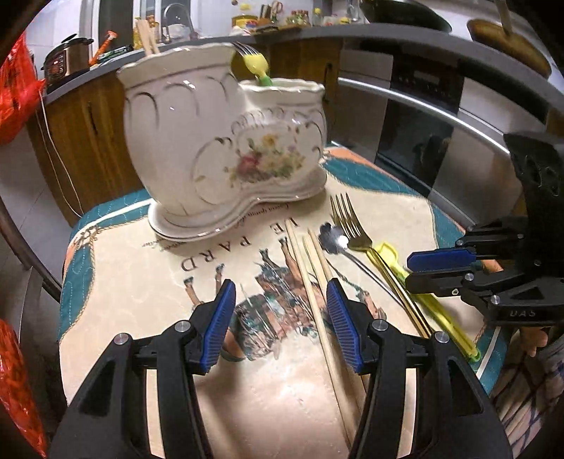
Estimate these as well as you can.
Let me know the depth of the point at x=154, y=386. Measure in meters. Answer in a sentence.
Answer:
In this image, the depth of the point at x=154, y=386 is roughly 0.092 m.
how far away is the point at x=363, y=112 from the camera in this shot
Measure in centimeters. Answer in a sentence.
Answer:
The point at x=363, y=112 is at a depth of 52.6 cm.
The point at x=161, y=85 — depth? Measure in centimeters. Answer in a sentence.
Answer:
The z-distance from the camera to the point at x=161, y=85 is 8.8 cm.
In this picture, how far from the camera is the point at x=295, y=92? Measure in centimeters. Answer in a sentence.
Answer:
The camera sees the point at x=295, y=92 at a depth of 13.5 cm.
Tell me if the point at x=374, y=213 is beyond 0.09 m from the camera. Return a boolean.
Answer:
True
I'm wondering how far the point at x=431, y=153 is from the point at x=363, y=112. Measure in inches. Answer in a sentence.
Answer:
A straight line from the point at x=363, y=112 to the point at x=431, y=153 would be 9.4 in long.
